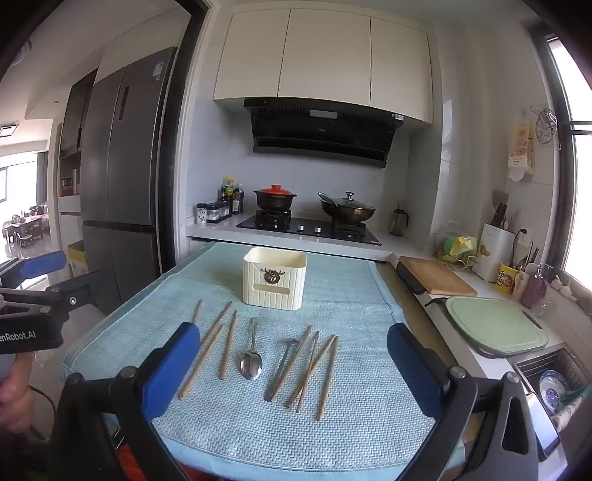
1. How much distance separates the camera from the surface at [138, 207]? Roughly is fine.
101 cm
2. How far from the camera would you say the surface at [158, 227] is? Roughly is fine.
102 cm
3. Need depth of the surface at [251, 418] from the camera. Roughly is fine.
28 cm
